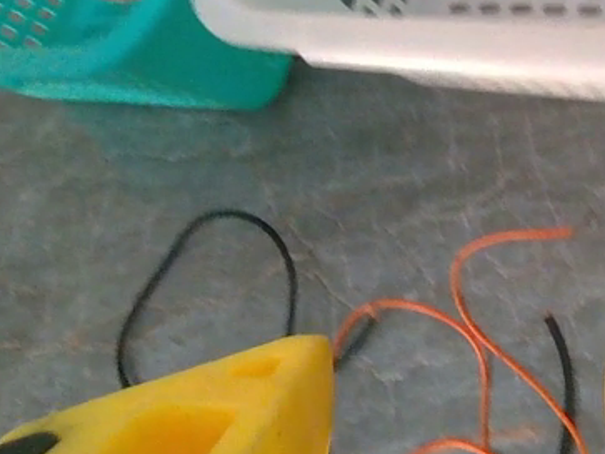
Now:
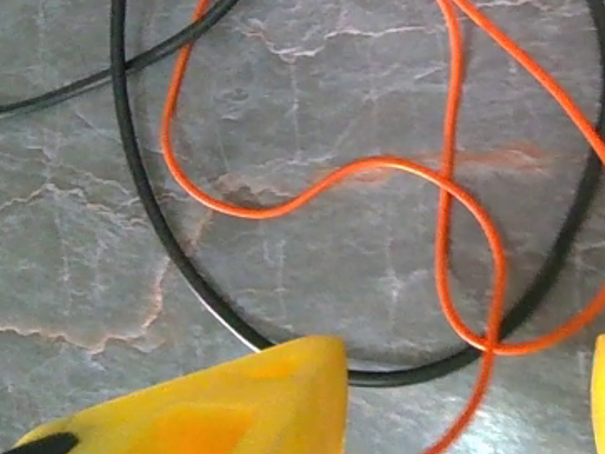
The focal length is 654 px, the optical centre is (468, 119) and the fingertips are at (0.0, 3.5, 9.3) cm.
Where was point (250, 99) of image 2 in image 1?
[365, 409]
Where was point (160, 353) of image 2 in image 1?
out of view
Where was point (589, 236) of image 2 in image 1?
out of view
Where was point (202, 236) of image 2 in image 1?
out of view
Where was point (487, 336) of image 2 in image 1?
out of view
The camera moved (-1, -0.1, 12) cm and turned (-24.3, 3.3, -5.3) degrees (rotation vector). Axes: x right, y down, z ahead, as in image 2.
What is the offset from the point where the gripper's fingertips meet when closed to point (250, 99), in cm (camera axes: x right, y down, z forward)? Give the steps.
In image 1: (365, 409)
Lens distortion: small
Without the rotation = (365, 409) rotated by (24.3, -3.3, 5.3) degrees = (324, 105)
Parallax in x = 324 - 250 = 74 px
Pixels from centre = 324 - 468 = -144 px
Depth = (focal length · move right - pixels from centre · move ahead) / parallax = (654 · (-1) - (-144) · 12) / 74 = (-654 - (-1728)) / 74 = 1074 / 74 = 14.5 cm
Right of the camera = (x - centre x) · depth / focal length = (250 - 468) · 14.5 / 654 = -4.8 cm
Down from the camera = (y - centre y) · depth / focal length = (99 - 119) · 14.5 / 654 = -0.4 cm
From the fingertips = (right, down, depth) - fingertips = (-4.8, -0.4, 14.5) - (0.0, 3.5, 9.3) = (-4.8, -3.9, 5.2) cm
Would the fingertips close on that exact spot? no
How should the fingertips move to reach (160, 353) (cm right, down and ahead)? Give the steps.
In image 1: out of view, so can't triangulate
Estimated depth ≈ 15.4 cm
Right of the camera = (x - centre x) · depth / focal length = (160 - 468) · 15.4 / 654 = -7.3 cm
Down from the camera = (y - centre y) · depth / focal length = (353 - 119) · 15.4 / 654 = 5.5 cm
From the fingertips = (right, down, depth) - fingertips = (-7.3, 5.5, 15.4) - (0.0, 3.5, 9.3) = (-7.3, 2.0, 6.1) cm
Would the fingertips close on that exact spot? no
